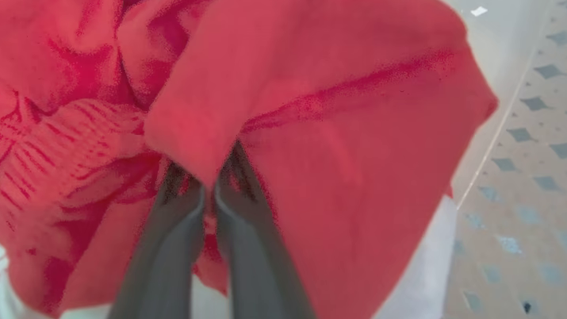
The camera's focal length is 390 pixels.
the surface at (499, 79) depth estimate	15.4 cm.
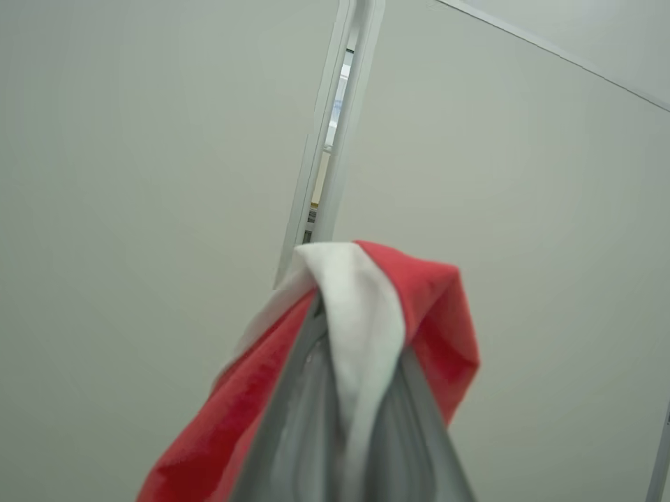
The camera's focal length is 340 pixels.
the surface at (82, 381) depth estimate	51.8 cm.
